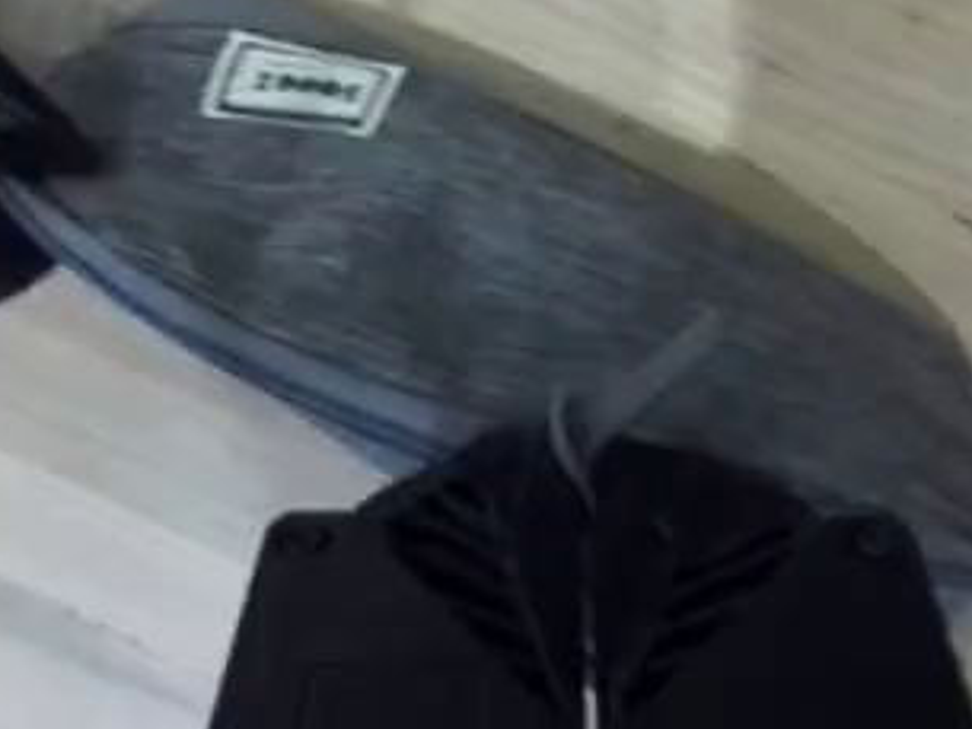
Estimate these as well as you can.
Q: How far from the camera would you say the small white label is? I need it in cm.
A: 23.4
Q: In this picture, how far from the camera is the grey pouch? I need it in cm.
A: 22.5
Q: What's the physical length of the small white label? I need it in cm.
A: 3.5
